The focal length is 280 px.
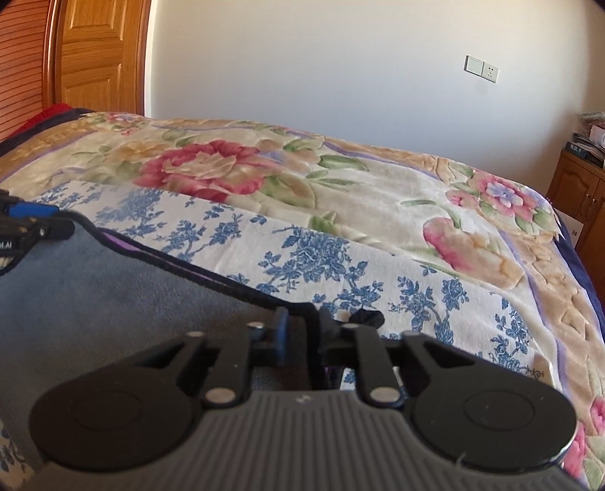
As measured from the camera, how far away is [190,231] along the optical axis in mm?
266

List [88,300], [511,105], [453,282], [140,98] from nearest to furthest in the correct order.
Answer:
[88,300]
[453,282]
[511,105]
[140,98]

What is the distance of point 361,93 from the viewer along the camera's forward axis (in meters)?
1.199

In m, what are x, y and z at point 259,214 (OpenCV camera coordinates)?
(-0.050, -0.038, 0.319)

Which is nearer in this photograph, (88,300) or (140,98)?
(88,300)

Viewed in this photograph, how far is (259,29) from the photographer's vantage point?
1.128m

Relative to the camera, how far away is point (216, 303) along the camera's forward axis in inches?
7.24

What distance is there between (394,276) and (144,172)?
445mm

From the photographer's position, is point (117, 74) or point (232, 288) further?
point (117, 74)

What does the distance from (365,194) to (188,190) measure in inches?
10.75

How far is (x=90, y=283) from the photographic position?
172 mm

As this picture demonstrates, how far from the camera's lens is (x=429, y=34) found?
0.931m

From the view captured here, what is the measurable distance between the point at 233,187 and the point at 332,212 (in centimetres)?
15.6

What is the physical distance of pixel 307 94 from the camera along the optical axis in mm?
1275

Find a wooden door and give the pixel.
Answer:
[98,56]

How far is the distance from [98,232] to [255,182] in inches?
10.32

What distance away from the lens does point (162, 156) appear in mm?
502

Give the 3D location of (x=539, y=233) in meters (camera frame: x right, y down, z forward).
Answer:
(0.490, -0.029, 0.427)
